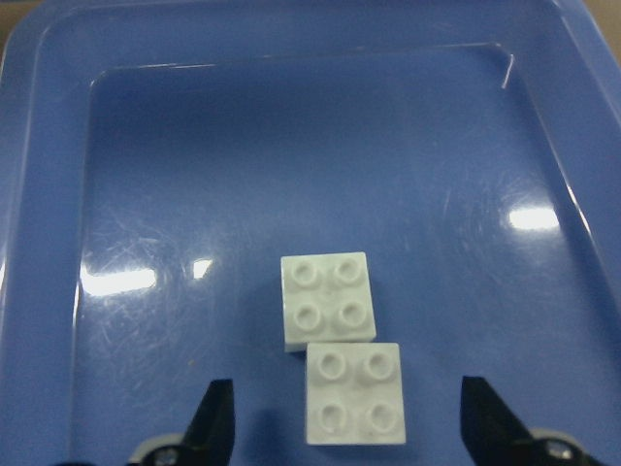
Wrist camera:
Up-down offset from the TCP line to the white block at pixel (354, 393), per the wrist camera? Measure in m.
0.005 m up
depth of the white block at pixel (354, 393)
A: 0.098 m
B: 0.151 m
B
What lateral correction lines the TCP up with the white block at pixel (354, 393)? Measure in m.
0.002 m to the right
